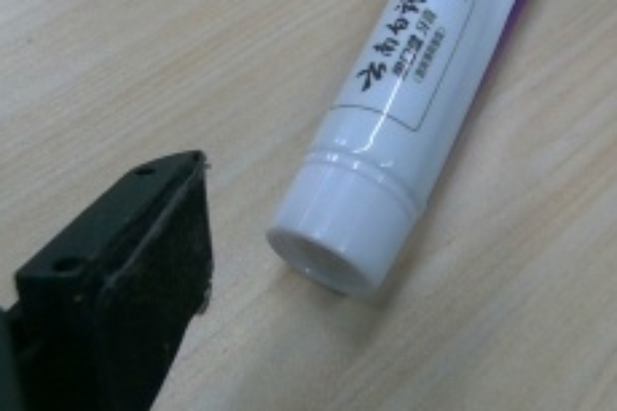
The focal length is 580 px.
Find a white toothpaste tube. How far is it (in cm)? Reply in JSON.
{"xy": [446, 47], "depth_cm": 14.0}
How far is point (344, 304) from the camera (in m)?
0.132
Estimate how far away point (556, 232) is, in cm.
14.6
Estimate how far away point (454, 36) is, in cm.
14.3
